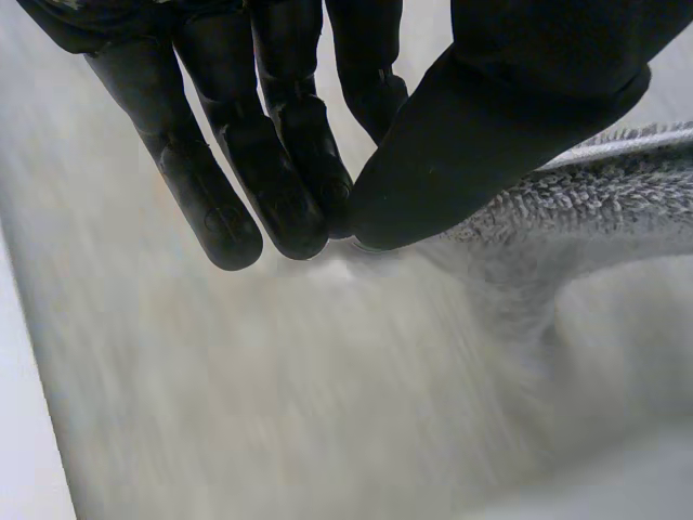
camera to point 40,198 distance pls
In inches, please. around 23.8 in
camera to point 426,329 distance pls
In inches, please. around 23.9 in
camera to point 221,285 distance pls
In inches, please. around 23.6 in
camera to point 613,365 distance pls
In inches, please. around 24.3 in
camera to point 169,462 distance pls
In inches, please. around 21.9 in
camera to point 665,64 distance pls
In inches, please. around 27.7 in
